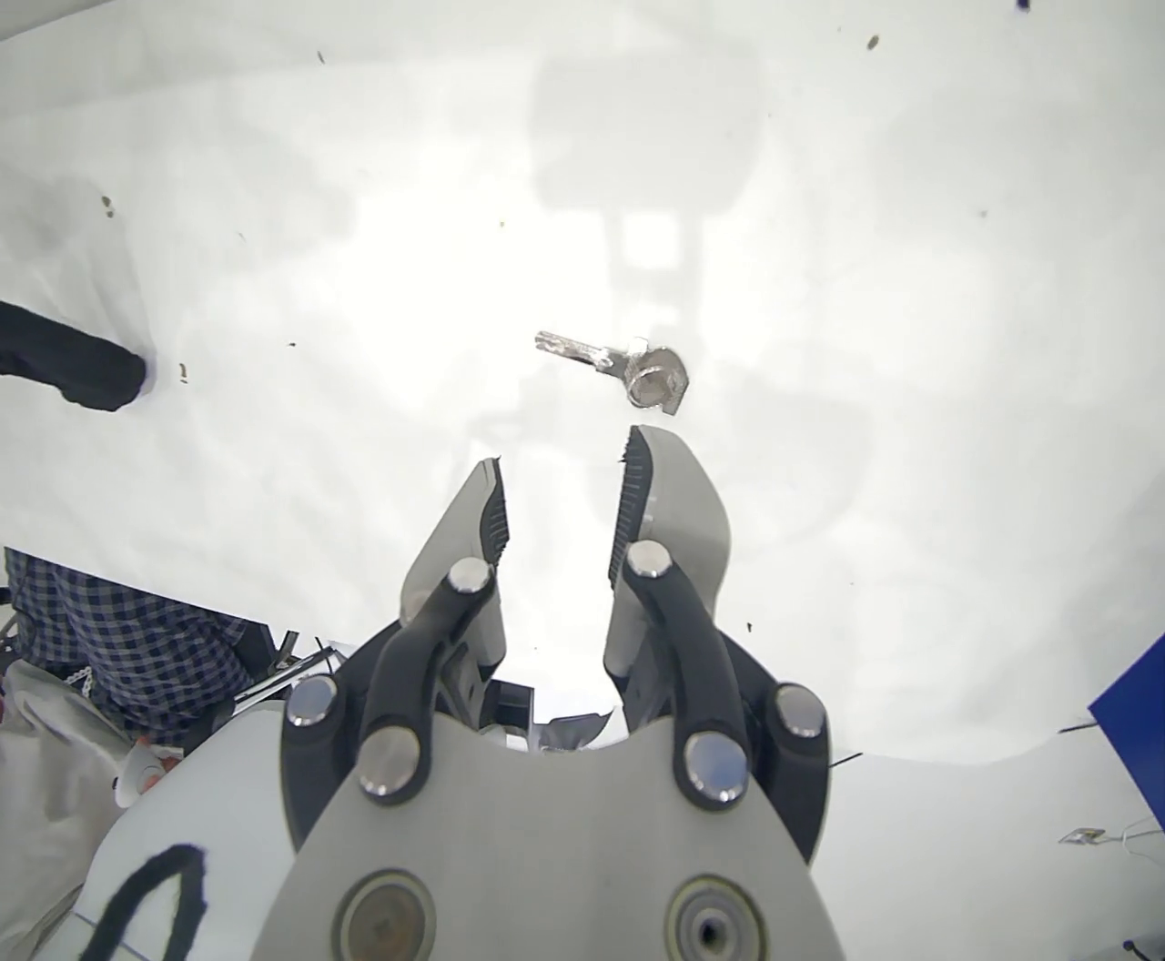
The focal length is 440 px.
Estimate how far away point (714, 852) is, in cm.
5.1
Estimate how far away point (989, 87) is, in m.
0.110
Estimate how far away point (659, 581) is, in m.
0.082
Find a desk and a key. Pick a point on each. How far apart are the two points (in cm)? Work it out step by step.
Desk: at (820, 227), depth ≈ 13.9 cm
Key: at (620, 368), depth ≈ 18.0 cm
Difference in the image plane ≈ 7.5 cm
Depth difference = 18.0 − 13.9 = 4.1 cm
Distance = √(difference in the image plane² + depth difference²) = √(7.5² + 4.1²) = 8.5 cm
